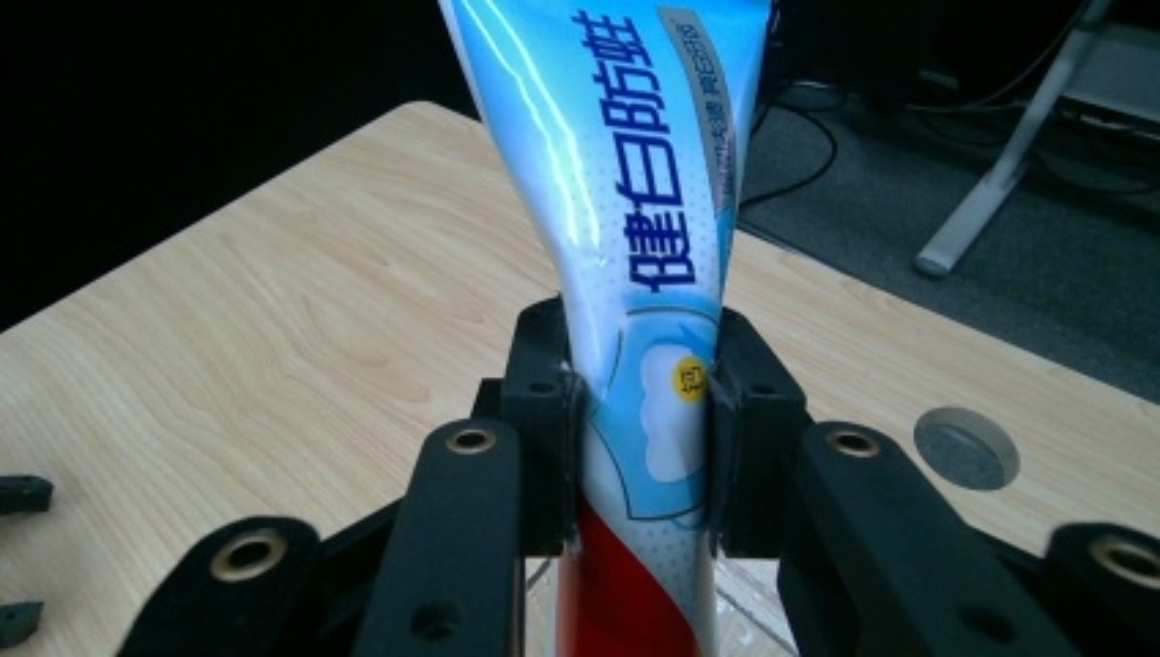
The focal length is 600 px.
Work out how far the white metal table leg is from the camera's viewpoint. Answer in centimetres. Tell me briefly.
133.3cm from the camera.
